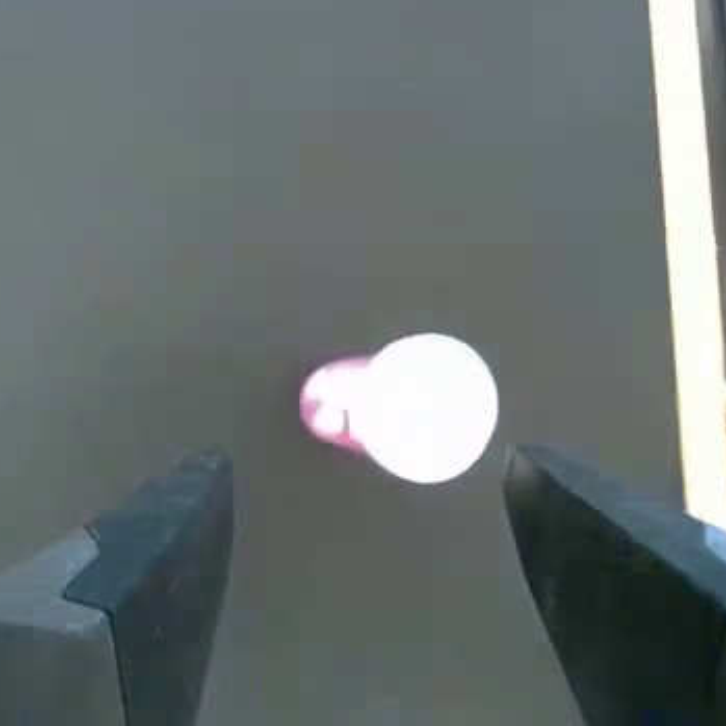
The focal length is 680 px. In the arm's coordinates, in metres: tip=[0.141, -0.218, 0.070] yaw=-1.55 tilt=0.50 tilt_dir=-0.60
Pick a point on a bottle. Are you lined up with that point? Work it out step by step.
Bottle: at (402, 410)
Going straight down, the gripper lands at: (266, 445)
Error right in the picture: about 0.010 m
Error up in the picture: about 0.010 m
Picture right, in the arm's axes = (cos(yaw), sin(yaw)) = (cos(-1.55), sin(-1.55)) = (0.021, -1.000)
Picture up, in the arm's axes = (-sin(yaw), cos(yaw)) = (1.000, 0.021)
Move = error right * picture right + error up * picture up = 0.010 * (0.021, -1.000) + 0.010 * (1.000, 0.021) = (0.010, -0.010) m
Target = tip + move = (0.141, -0.218) + (0.010, -0.010) = (0.151, -0.228) m
Length of the move = sqrt(0.010^2 + (-0.010)^2) = 0.014 m
Lined up (within 0.02 m)? 0.014 < 0.02, so yes
